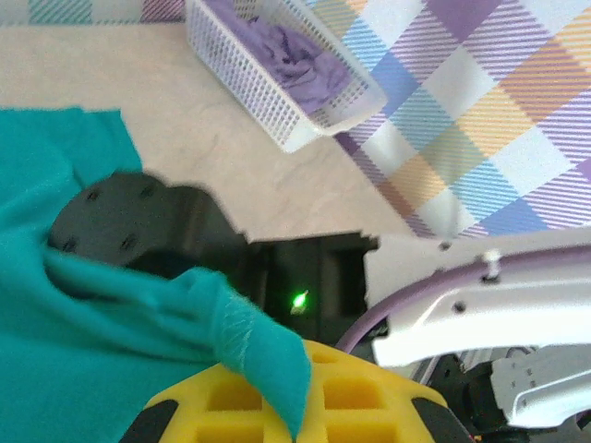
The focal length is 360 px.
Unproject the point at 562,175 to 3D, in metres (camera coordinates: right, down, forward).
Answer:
(0.435, -0.075, 0.572)

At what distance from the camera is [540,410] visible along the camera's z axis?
1.136 ft

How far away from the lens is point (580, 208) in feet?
1.89

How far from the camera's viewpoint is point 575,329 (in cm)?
17.0

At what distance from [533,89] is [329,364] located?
644 mm

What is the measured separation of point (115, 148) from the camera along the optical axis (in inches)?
17.99

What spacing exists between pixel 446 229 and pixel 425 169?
13.0 centimetres

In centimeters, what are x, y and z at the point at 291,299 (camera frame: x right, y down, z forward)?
(0.1, 4.2, 20.0)

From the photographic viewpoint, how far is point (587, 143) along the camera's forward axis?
537 mm

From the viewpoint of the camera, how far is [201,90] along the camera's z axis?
0.60 m

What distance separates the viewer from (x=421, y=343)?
0.18 meters

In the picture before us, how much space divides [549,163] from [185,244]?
25.22 inches

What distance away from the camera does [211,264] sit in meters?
0.15

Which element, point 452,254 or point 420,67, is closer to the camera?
point 452,254

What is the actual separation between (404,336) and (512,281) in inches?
2.28

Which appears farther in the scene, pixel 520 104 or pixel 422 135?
pixel 422 135

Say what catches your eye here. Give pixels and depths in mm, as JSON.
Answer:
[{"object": "basket", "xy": [278, 102], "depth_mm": 540}]

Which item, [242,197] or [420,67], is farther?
[420,67]
